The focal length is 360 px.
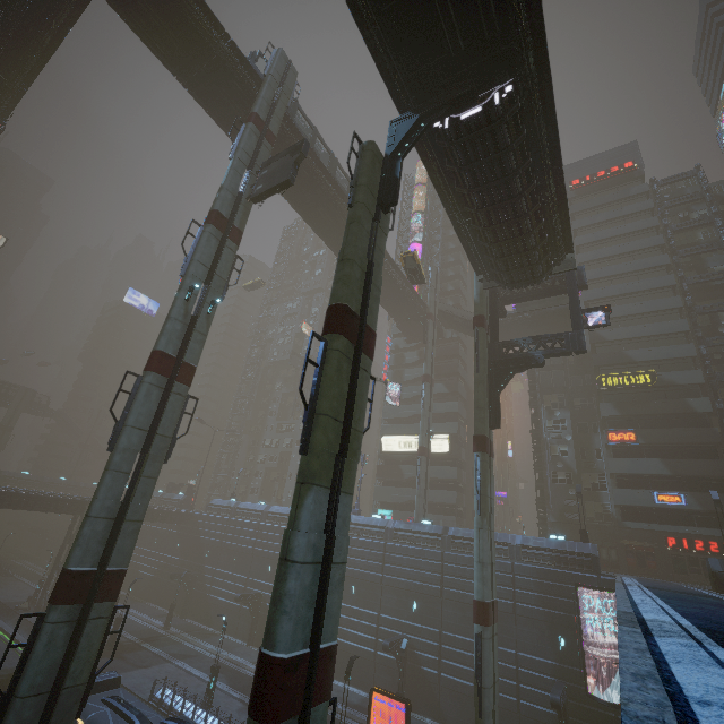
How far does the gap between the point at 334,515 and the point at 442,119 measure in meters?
15.3

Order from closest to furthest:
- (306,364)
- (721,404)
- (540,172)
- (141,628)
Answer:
(306,364)
(540,172)
(721,404)
(141,628)

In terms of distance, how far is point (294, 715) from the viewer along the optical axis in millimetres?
7707

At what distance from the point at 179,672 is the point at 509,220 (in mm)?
42311

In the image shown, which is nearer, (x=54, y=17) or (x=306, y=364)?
(x=306, y=364)

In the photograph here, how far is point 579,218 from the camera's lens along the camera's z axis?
5100 cm

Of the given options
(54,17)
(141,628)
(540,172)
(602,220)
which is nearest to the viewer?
(540,172)

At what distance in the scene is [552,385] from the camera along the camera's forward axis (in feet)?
147

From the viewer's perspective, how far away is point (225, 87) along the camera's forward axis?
2694 centimetres

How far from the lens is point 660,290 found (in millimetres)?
41812

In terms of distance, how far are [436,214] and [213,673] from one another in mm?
71033

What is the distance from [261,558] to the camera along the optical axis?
4334 centimetres

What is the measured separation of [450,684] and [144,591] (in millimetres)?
44885

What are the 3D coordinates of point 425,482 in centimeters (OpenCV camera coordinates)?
(712, 1342, 4031)

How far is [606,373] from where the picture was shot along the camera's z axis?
41.1 metres

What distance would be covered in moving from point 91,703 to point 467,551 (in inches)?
1064

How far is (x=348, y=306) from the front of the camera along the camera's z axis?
1153cm

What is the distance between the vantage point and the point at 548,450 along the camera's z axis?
42.0 m

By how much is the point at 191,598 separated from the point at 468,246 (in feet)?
173

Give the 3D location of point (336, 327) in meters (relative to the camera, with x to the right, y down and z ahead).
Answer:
(-0.78, -1.05, 11.06)

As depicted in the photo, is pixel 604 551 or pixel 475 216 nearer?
pixel 475 216

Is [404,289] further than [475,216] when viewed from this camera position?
Yes

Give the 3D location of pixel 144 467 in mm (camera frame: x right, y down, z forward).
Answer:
(-9461, 4595, 15727)
